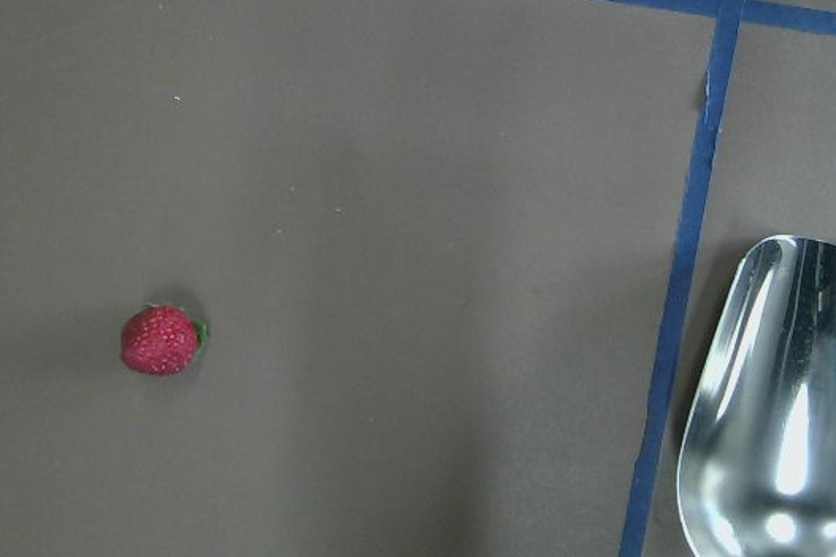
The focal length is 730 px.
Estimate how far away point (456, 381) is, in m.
0.332
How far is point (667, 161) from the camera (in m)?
0.322
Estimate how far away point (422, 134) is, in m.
0.329
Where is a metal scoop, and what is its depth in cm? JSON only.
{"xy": [801, 462], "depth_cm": 30.5}
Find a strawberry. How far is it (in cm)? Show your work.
Location: (161, 338)
Endpoints: (121, 340), (203, 340)
Span in the image = 203 - 121 = 82 px
True span ~ 3.5 cm
Depth = focal length * true span / span in the image = 730 * 3.5 / 82 = 31.2 cm
